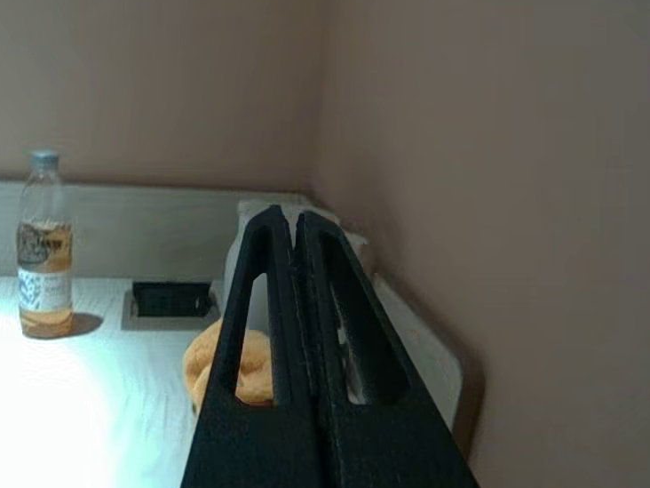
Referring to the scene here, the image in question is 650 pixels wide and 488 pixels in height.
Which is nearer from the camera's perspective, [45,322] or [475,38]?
[475,38]

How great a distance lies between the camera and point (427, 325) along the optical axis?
0.517 m

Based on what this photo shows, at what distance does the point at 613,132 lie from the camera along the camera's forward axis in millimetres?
362

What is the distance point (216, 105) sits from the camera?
853 millimetres

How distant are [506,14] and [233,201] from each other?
0.523 metres

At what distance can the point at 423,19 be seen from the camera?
0.578 m

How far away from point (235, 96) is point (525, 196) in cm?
53.9

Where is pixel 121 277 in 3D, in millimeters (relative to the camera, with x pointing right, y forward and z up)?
(-325, 879, -54)

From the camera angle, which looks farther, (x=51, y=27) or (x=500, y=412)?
(x=51, y=27)

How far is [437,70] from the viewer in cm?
54.9

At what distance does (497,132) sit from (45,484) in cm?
47.3

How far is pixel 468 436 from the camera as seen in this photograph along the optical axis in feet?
1.591

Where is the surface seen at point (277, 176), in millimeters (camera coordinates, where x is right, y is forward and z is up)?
(-79, 916, 107)

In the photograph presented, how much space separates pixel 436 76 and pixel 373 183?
16.2cm

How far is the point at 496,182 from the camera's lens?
1.517 ft

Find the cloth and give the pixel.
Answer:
(258, 367)

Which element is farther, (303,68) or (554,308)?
(303,68)

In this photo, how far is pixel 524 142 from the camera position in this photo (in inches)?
17.14
